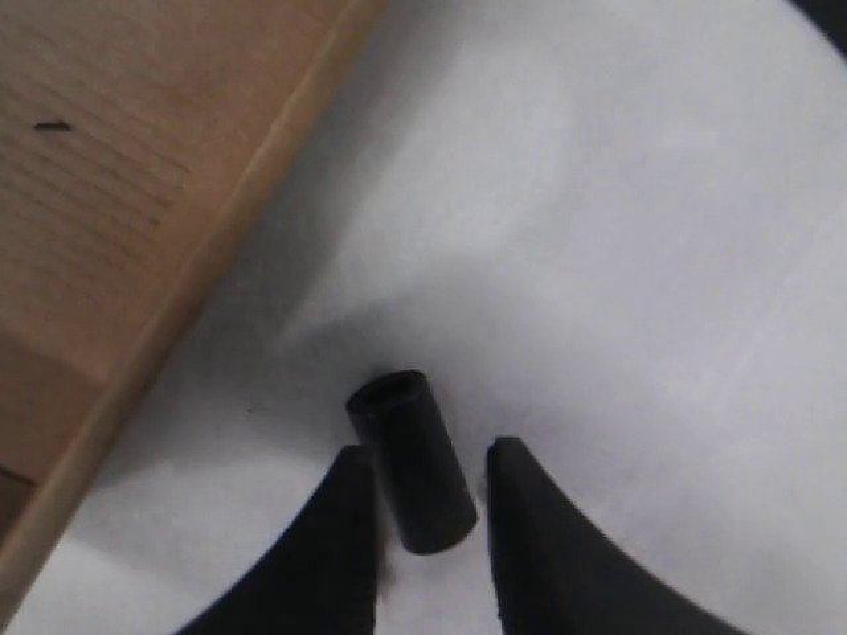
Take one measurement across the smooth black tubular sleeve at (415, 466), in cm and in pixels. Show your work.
Actual size ≈ 3.2 cm
Endpoints: (380, 377), (448, 548)
Apparent size = √((448 - 380)² + (548 - 377)²) = 184 px
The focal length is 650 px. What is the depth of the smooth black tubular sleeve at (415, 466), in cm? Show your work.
Distance = focal length · actual size / apparent size = 650 · 3.2 / 184 = 11.3 cm
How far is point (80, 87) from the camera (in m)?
0.093
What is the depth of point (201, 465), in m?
0.111
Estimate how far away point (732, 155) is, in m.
0.118
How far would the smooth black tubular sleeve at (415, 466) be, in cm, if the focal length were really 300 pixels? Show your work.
Distance = focal length · actual size / apparent size = 300 · 3.2 / 184 = 5.2 cm
